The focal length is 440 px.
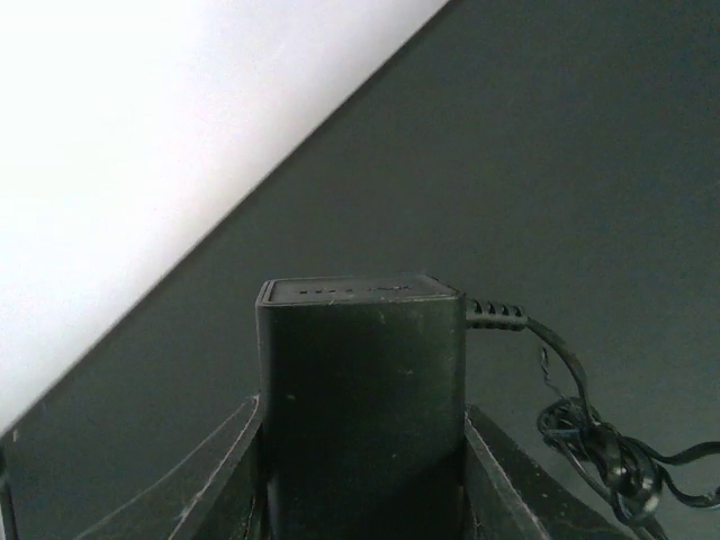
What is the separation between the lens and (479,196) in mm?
371

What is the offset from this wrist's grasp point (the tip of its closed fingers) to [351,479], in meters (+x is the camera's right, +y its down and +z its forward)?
(-0.002, 0.002, -0.022)

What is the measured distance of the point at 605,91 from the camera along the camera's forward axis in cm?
36.7

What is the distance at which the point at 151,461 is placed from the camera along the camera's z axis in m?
0.39

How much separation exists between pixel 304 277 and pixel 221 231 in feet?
0.43

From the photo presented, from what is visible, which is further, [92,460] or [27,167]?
[92,460]

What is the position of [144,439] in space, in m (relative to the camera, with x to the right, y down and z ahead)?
(-0.199, 0.152, 0.402)

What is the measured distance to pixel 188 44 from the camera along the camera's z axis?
37.7 centimetres

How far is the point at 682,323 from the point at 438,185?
209mm

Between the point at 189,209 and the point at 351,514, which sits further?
the point at 189,209

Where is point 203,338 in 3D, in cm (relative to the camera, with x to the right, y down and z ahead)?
(-15.2, 6.2, 42.5)

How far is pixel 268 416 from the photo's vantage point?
0.240ft

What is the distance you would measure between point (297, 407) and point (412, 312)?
0.02 metres

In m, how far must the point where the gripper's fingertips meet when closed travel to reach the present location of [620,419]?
0.24

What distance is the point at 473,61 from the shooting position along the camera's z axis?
1.446 ft

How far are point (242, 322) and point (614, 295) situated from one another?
1.011 feet

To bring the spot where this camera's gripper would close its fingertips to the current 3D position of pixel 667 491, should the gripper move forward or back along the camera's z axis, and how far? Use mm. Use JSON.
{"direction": "forward", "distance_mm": 150}

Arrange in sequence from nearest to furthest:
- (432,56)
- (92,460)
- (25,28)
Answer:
(25,28) < (92,460) < (432,56)

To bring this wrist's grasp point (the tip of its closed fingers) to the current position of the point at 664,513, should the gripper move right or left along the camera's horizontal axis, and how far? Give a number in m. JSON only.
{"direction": "right", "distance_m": 0.167}

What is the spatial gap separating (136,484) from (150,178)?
282 millimetres

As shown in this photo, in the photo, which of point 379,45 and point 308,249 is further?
point 379,45

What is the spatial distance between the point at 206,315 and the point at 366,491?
0.39 meters

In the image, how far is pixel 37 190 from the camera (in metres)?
0.37

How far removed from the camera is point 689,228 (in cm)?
29.7

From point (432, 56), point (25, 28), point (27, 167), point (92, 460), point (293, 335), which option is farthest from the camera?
point (432, 56)

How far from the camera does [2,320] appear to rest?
1.394 feet

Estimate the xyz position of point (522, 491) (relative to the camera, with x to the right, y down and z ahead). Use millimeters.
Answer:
(22, 29, 59)
